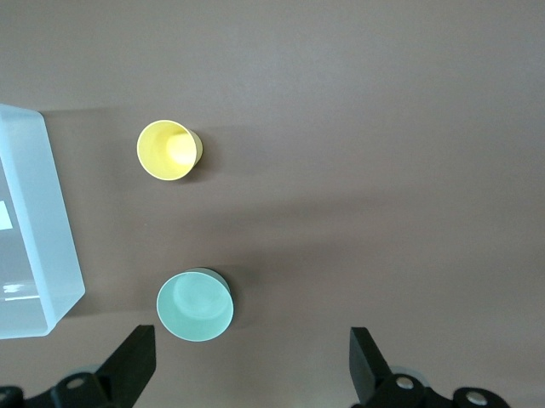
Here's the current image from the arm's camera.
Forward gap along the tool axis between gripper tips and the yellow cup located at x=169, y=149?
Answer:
12.9 inches
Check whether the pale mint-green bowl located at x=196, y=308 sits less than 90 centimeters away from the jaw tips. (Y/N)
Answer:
Y
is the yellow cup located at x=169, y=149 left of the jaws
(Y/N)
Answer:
Y
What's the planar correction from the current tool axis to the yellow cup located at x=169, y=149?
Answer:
5.7 inches left, 4.7 inches up
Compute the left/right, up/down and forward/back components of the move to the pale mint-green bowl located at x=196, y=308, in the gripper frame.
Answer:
4.9 inches left, 5.7 inches down, 15.2 inches forward
